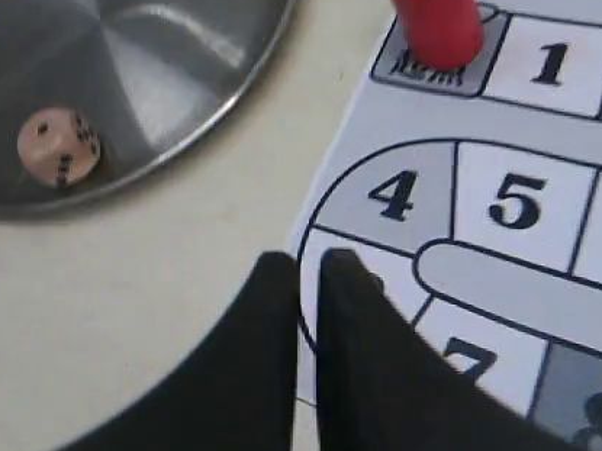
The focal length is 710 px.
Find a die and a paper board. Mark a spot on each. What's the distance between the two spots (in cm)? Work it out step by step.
Die: at (60, 147), depth: about 33.2 cm
Paper board: at (518, 57), depth: about 32.5 cm
Difference across the image: about 21.4 cm
Depth difference = 33.2 - 32.5 = 0.7 cm
Straight-line distance = sqrt(difference across the image^2 + depth difference^2) = sqrt(21.4^2 + 0.7^2) = 21.4 cm
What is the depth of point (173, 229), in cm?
33.5
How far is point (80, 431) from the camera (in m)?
0.29
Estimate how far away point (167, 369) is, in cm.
29.5
